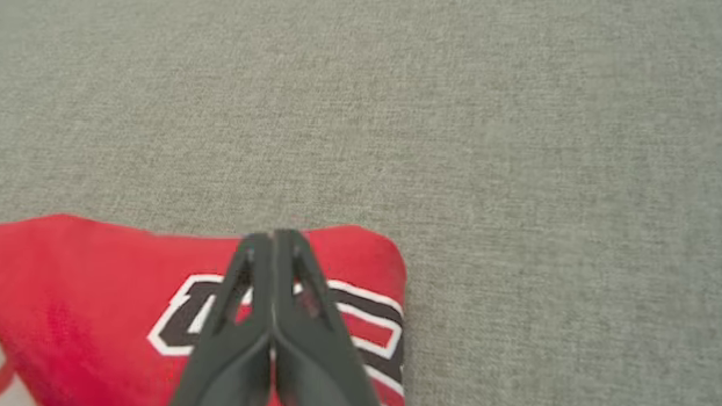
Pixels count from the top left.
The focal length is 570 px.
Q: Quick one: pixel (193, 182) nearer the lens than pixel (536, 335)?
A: no
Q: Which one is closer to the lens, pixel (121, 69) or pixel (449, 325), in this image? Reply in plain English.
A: Closer: pixel (449, 325)
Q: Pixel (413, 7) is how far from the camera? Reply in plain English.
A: It's roughly 10.2 inches from the lens.
